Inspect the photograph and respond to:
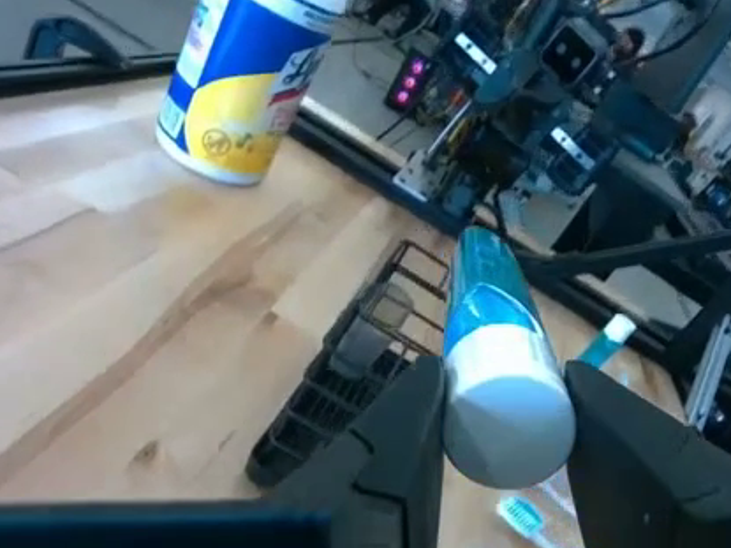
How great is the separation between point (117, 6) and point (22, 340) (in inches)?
135.98

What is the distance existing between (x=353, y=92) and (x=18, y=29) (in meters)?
1.768

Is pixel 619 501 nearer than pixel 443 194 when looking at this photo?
Yes

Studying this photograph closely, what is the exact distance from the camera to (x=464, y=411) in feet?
0.288

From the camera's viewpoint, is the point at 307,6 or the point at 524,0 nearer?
the point at 307,6

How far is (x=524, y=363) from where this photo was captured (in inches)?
3.46

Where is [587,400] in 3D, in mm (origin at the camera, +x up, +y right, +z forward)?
(-19, 34, 83)

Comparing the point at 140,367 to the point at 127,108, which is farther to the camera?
the point at 127,108

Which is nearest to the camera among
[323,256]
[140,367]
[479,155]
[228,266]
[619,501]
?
[619,501]

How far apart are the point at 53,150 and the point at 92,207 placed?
0.071 metres

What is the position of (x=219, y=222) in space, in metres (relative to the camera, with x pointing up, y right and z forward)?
(0.043, -0.120, 0.502)

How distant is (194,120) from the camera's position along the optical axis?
52.8 centimetres

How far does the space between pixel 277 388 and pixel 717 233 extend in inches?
21.91

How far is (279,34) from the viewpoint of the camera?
485 millimetres

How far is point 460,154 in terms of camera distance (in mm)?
686

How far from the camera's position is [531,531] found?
366 millimetres

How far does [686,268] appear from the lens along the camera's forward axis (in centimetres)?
94.3

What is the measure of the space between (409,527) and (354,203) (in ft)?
2.006

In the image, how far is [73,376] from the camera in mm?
320

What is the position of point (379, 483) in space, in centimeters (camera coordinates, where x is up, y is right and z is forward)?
(-2.3, 0.2, 6.2)

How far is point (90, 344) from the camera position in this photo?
0.342 metres

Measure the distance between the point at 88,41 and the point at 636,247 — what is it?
63.8cm

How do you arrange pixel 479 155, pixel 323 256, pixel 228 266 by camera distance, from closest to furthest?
pixel 228 266 < pixel 323 256 < pixel 479 155
